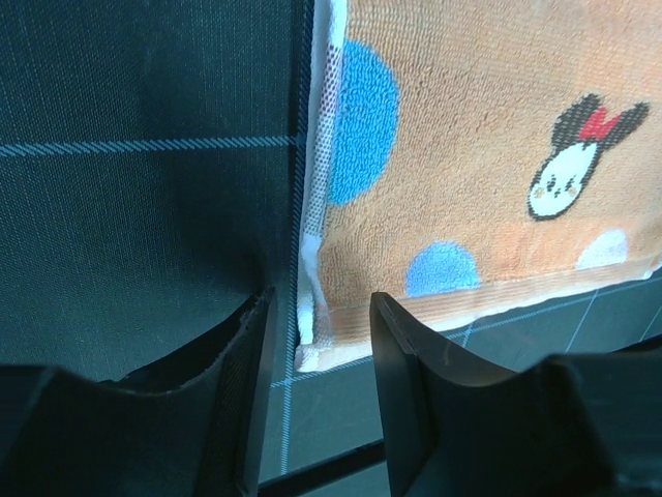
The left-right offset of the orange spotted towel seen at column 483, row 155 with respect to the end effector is 61 mm right.
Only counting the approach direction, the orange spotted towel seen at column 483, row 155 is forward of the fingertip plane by 43 mm.
